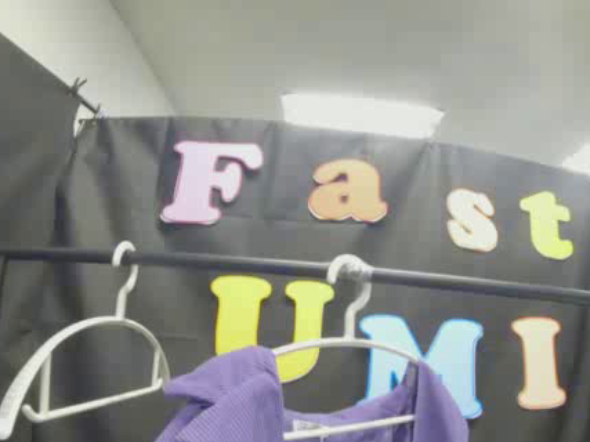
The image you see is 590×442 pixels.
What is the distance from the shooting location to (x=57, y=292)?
109.2 centimetres

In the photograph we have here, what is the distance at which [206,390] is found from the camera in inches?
12.29

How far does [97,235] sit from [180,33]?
2257mm

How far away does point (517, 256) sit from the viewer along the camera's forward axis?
1310 millimetres

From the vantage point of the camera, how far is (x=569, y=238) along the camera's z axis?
53.50 inches

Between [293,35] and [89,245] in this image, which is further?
[293,35]

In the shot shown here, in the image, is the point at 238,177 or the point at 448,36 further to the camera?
the point at 448,36

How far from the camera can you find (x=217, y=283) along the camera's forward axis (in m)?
1.21

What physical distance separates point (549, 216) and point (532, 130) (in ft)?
8.27

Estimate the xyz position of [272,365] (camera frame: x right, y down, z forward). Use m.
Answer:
(-0.018, 0.134, 0.343)

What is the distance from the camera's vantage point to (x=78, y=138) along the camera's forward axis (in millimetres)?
1400

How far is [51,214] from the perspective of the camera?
122.2 centimetres

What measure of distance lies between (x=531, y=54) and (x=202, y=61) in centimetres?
235.3

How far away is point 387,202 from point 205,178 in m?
0.57

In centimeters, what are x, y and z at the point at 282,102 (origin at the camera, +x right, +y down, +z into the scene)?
(-9.6, -117.4, 369.5)

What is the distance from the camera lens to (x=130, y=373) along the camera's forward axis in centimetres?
100.5

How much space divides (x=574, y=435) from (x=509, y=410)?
0.911ft

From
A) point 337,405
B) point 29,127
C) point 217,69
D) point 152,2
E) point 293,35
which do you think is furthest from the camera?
point 217,69

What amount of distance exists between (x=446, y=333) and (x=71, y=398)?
1043mm

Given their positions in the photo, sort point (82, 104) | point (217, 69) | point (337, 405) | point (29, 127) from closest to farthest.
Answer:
point (337, 405)
point (29, 127)
point (82, 104)
point (217, 69)

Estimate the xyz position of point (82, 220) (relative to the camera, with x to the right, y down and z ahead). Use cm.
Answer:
(-63.0, -3.1, 121.6)

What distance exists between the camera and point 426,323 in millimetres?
1154

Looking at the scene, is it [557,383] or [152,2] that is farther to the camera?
[152,2]
